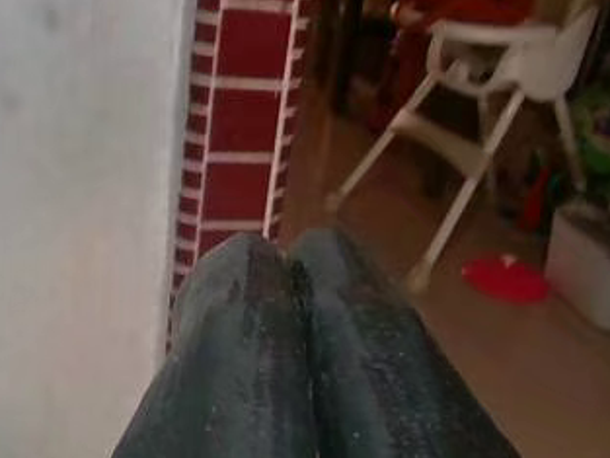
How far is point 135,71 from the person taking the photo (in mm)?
536

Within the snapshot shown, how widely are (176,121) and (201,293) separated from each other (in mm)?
493

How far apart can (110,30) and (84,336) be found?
0.787 ft

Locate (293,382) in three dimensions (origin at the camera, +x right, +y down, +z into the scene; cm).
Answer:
(-0.1, 1.3, 6.8)

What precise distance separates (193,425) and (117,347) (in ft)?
1.912

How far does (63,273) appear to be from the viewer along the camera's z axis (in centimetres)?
58.2

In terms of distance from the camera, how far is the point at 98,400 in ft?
2.093

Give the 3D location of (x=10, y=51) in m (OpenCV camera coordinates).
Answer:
(-0.196, -0.118, 0.506)

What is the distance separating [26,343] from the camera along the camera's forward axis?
598mm

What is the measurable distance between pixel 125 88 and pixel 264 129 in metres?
0.100

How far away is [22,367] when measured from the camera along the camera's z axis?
0.605m

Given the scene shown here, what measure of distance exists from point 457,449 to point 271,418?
0.015 m

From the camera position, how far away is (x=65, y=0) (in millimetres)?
503

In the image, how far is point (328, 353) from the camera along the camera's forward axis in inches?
2.84

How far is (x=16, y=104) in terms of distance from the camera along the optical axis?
0.521 m

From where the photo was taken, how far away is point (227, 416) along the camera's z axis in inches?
2.45

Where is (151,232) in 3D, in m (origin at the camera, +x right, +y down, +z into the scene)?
(-0.118, 0.004, 0.589)
